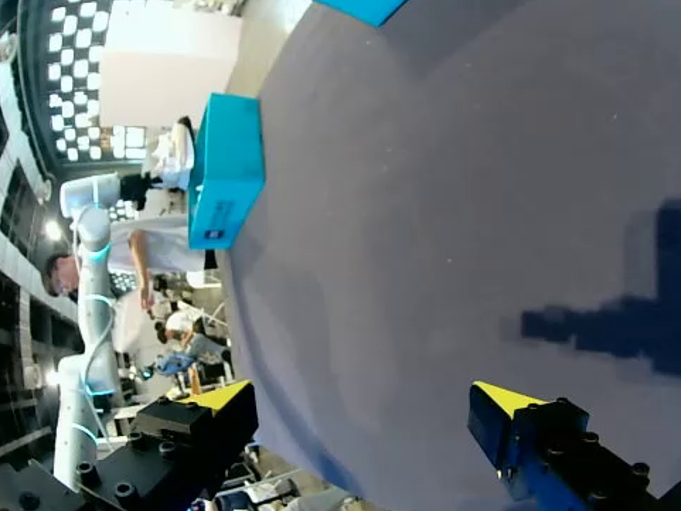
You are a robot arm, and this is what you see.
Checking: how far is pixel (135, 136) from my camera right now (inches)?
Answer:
Roughly 199.3 in
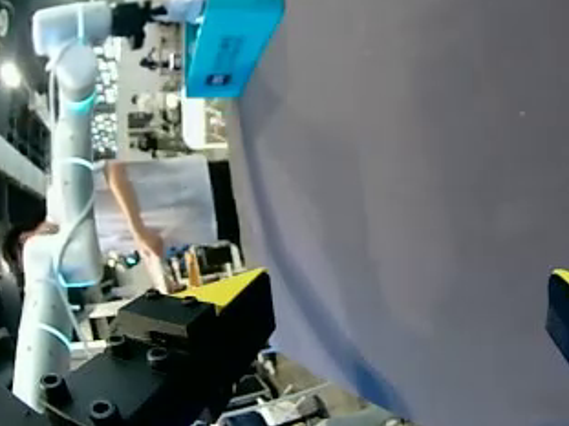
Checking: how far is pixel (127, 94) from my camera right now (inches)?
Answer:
Roughly 269.5 in
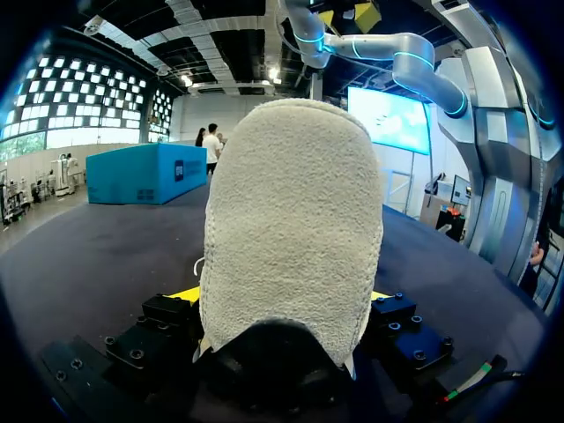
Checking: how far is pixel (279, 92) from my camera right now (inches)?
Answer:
Roughly 238.0 in
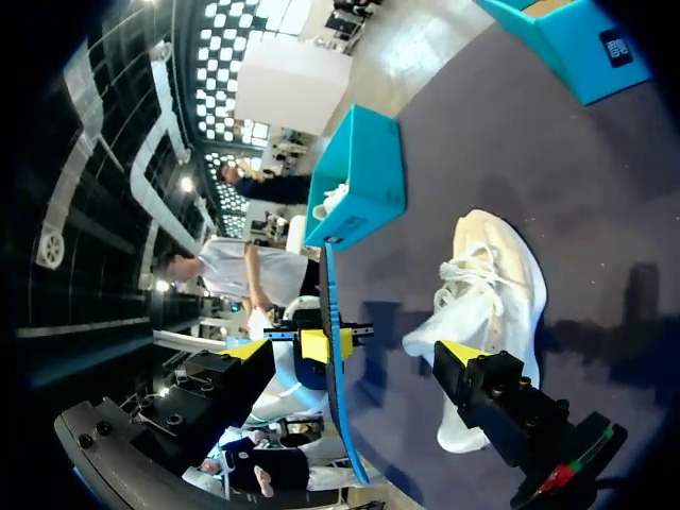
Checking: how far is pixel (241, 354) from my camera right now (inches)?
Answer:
Roughly 3.3 in
